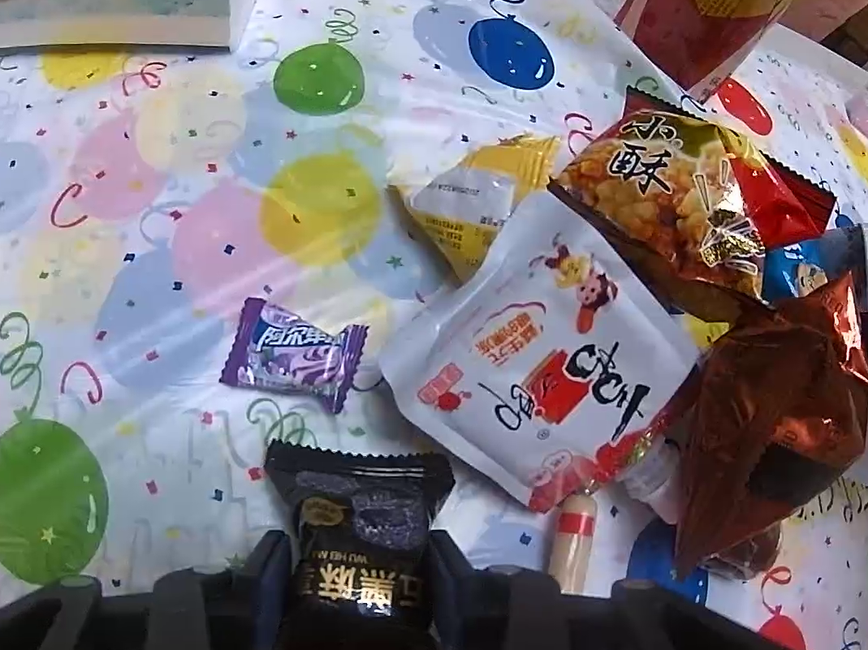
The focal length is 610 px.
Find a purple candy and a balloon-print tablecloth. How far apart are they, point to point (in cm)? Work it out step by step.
Purple candy: at (296, 355), depth ≈ 18.8 cm
Balloon-print tablecloth: at (47, 255), depth ≈ 18.9 cm
Offset in the image plane ≈ 9.8 cm
Depth offset = 18.9 - 18.8 = 0.1 cm
Distance = √(offset in the image plane² + depth offset²) = √(9.8² + 0.1²) = 9.8 cm
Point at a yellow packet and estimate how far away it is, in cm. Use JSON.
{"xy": [475, 202], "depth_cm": 18.1}
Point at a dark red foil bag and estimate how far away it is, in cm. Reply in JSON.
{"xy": [780, 419], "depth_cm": 13.5}
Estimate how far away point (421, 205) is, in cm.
19.4
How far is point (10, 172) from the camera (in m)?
0.196
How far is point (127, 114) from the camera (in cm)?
20.9
